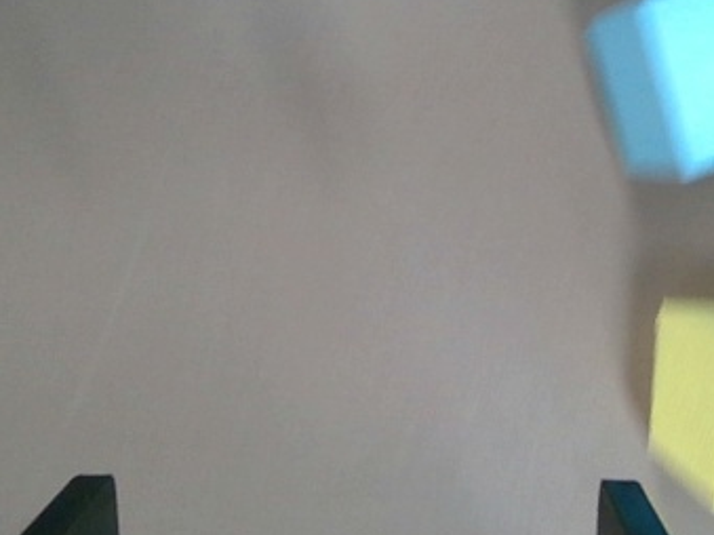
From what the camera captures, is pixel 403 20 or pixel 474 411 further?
pixel 474 411

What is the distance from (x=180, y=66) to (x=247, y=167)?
46mm

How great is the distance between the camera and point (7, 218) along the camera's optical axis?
1.051 ft

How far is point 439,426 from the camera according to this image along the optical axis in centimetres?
33.9

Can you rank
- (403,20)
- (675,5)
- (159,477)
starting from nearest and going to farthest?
(675,5) → (403,20) → (159,477)

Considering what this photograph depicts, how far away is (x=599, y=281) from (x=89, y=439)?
21.5 centimetres

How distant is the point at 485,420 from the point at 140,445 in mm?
139

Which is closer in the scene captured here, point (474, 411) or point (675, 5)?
point (675, 5)

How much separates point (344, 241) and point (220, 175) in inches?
2.16

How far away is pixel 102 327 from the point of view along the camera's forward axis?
12.90 inches

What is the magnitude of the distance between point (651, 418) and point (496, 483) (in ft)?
0.235

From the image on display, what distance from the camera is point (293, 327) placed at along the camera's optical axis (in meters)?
0.330

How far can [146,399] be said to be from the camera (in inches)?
13.08

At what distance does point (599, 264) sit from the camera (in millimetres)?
332

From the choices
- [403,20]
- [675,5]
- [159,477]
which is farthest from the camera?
[159,477]

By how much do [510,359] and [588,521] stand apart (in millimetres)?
79

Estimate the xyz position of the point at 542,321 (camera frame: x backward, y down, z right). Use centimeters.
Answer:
(-33.4, 2.2, 7.7)

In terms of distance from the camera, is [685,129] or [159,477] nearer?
[685,129]

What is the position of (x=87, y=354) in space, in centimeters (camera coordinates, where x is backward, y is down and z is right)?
(-32.9, 3.4, -10.5)

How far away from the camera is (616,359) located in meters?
0.338

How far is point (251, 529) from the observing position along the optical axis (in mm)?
341

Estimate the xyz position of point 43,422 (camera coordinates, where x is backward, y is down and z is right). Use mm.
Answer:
(-332, 60, -123)

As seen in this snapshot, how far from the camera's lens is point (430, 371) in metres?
0.335
